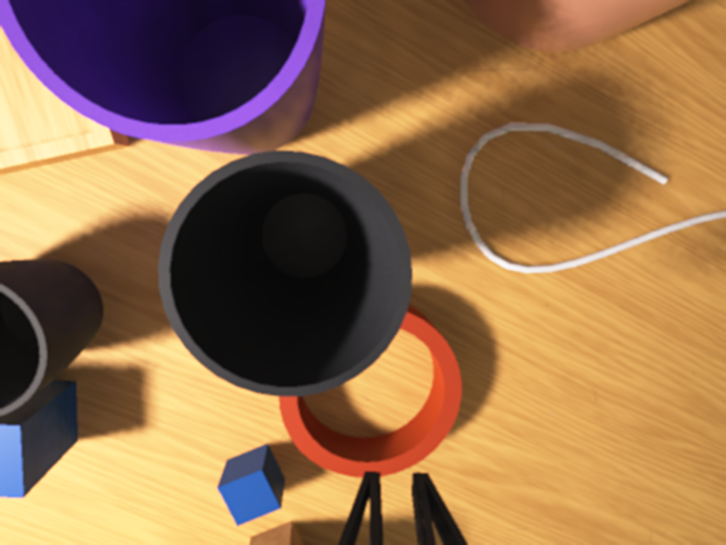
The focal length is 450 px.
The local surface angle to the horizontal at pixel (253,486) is 0°.
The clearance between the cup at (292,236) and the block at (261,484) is 9.3 cm.
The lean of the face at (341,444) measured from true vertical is 0°.
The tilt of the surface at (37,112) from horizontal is 0°.
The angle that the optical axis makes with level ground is 78°.
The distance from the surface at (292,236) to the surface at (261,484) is 13.0 cm.
